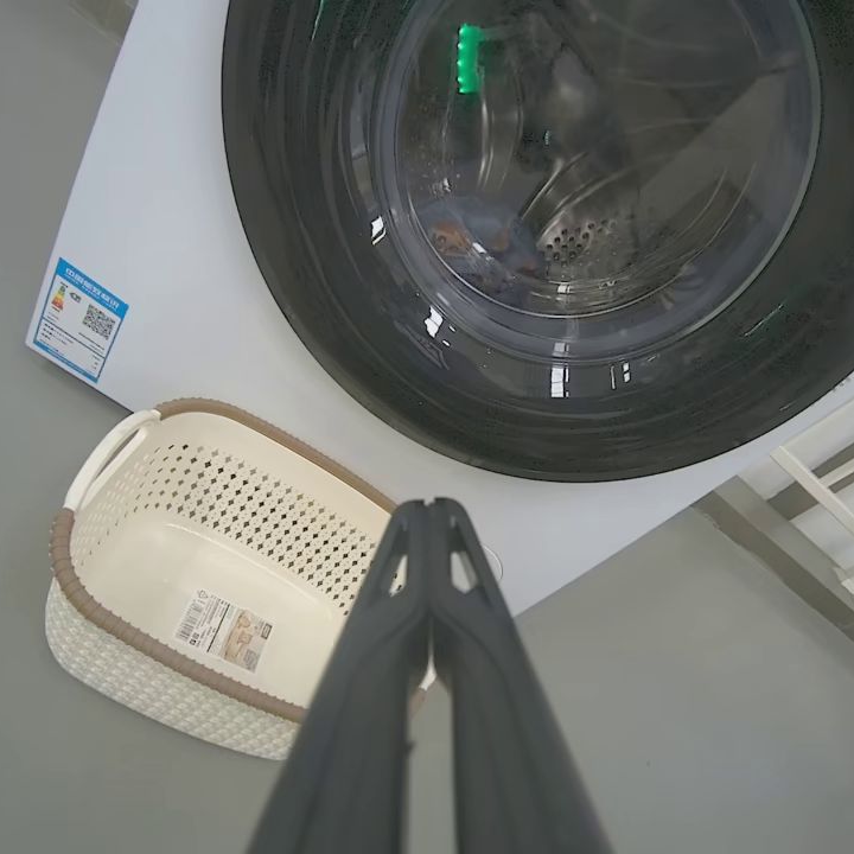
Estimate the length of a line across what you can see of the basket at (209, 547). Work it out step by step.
Real size ≈ 23.4 cm
Edge pixels: (138, 711), (264, 423)
Apparent size = √((264 - 138)² + (711 - 423)²) = 314 px
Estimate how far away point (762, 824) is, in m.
0.813
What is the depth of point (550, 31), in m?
0.382
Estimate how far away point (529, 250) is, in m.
0.471
